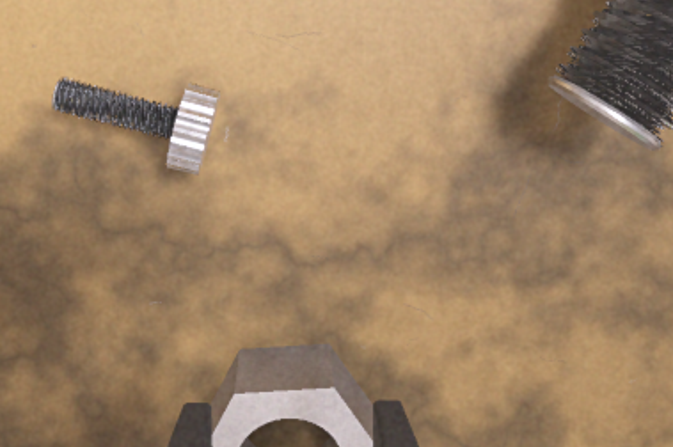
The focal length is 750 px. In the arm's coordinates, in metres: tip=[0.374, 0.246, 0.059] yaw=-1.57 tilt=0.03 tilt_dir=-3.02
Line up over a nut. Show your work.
Nut: pixel (292, 394)
Spot straight below the gripper: (290, 279)
Gap right in the image ≈ 0.000 m
Gap up in the image ≈ -0.019 m
Image right, in the arm's axes = (cos(yaw), sin(yaw)) = (cos(-1.57), sin(-1.57)) = (0.001, -1.000)
Image up, in the arm's axes = (-sin(yaw), cos(yaw)) = (1.000, 0.001)
Move = gap right * image right + gap up * image up = 0.000 * (0.001, -1.000) + (-0.019) * (1.000, 0.001) = (-0.019, 0.000) m
Goal = tip + move = (0.374, 0.246) + (-0.019, 0.000) = (0.355, 0.246) m
Distance to move = sqrt((-0.019)^2 + 0.000^2) = 0.019 m
Lined up already (within 0.02 m)? 0.019 < 0.02, so yes
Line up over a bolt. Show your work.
Bolt: pixel (148, 116)
Spot straight below the gripper: (290, 279)
Gap right in the image ≈ -0.030 m
Gap up in the image ≈ 0.043 m
Image right, in the arm's axes = (cos(yaw), sin(yaw)) = (cos(-1.57), sin(-1.57)) = (0.001, -1.000)
Image up, in the arm's axes = (-sin(yaw), cos(yaw)) = (1.000, 0.001)
Move = gap right * image right + gap up * image up = -0.030 * (0.001, -1.000) + 0.043 * (1.000, 0.001) = (0.043, 0.030) m
Goal = tip + move = (0.374, 0.246) + (0.043, 0.030) = (0.417, 0.276) m
Distance to move = sqrt(0.043^2 + 0.030^2) = 0.052 m
Lined up already (within 0.02 m)? 0.052 >= 0.02, so no
